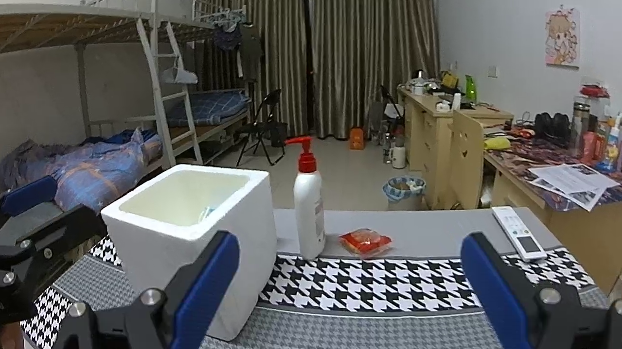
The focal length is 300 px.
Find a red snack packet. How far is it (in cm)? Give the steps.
Location: (366, 241)
Edges: (346, 249), (386, 235)
Size in the image = √((386 - 346)² + (249 - 235)²) = 42 px
Real size ≈ 7.1 cm
Depth = focal length · real size / size in the image = 300 · 7.1 / 42 = 50.7 cm
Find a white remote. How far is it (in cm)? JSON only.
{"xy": [519, 234], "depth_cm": 47.4}
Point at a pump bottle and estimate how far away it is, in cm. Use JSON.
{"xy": [310, 205], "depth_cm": 44.1}
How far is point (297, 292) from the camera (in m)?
0.390
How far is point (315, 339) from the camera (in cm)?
30.9
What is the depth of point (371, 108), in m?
3.602
